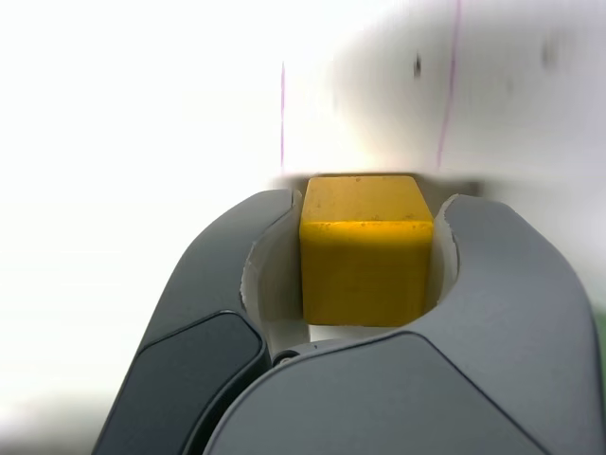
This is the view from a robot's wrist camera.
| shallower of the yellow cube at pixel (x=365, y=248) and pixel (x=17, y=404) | The yellow cube at pixel (x=365, y=248). |
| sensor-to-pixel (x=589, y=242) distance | 15.2 cm. |
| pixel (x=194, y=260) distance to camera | 8.9 cm. |
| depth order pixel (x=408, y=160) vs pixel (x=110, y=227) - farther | Pixel (x=110, y=227). |
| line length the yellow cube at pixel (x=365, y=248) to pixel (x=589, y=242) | 11.0 cm. |
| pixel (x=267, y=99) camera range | 14.3 cm. |
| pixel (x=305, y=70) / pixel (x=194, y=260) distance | 8.6 cm. |
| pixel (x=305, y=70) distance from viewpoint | 13.7 cm. |
